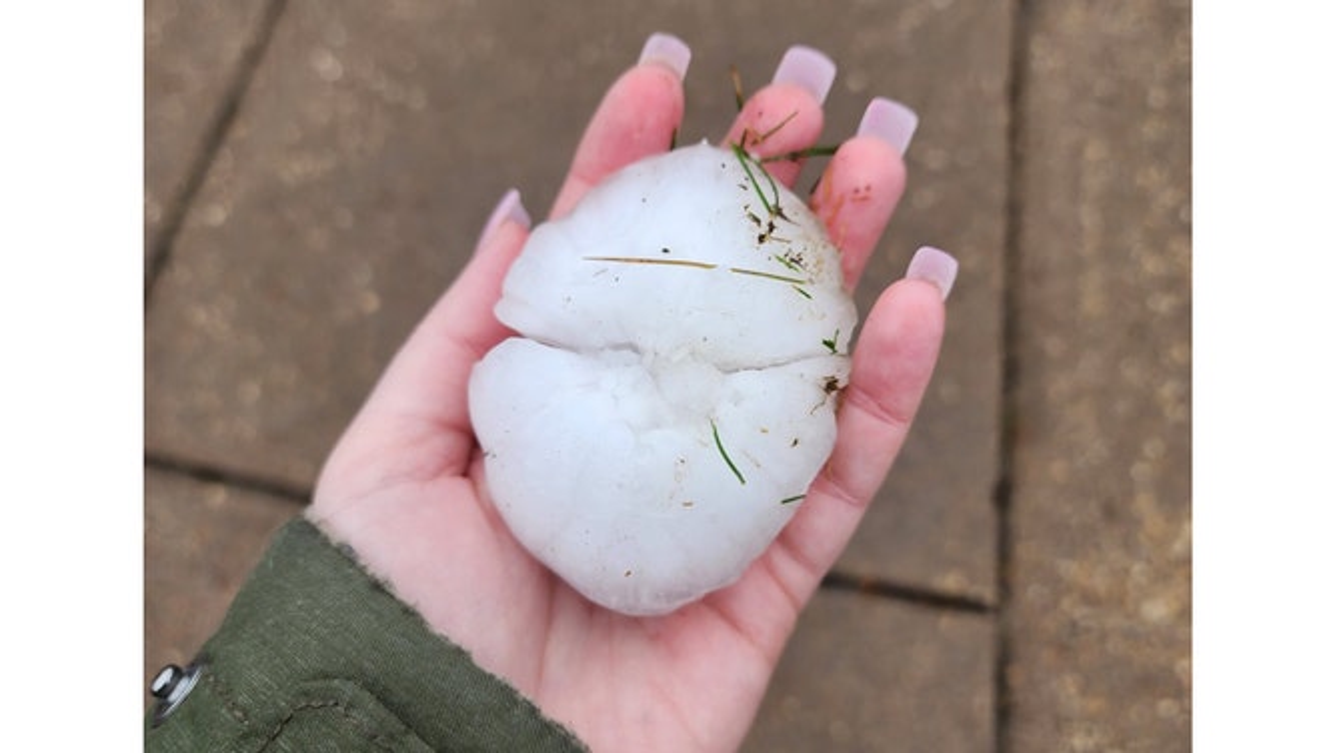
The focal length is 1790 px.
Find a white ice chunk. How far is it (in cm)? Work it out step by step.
Position in the image: (663, 377)
Opposite edges: (595, 601), (735, 153)
Size in pixels = √((735 - 595)² + (601 - 153)²) = 469 px
True size ≈ 9.0 cm
Distance from the camera = focal length · true size / size in pixels = 1790 · 9.0 / 469 = 34.3 cm
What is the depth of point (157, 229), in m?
0.451
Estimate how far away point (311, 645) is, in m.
0.338
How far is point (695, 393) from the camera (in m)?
0.341
